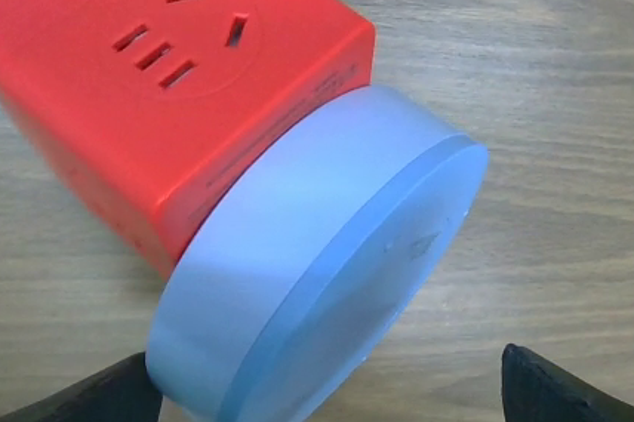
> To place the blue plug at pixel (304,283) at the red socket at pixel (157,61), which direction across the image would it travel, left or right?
left
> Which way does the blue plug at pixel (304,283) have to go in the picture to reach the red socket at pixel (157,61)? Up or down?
up
